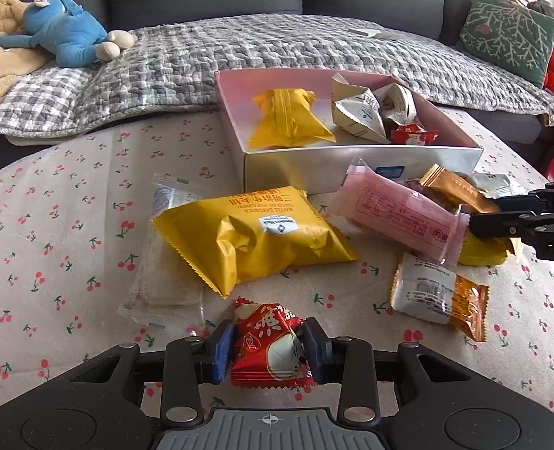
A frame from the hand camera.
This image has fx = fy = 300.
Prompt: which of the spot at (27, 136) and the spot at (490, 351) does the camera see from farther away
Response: The spot at (27, 136) is farther.

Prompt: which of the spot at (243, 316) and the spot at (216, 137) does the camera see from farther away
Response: The spot at (216, 137) is farther.

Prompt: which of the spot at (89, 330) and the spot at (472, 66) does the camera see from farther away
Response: The spot at (472, 66) is farther.

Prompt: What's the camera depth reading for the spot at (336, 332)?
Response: It's about 17.0 centimeters away.

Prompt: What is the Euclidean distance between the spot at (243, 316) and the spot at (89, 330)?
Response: 10.5 centimeters or so.

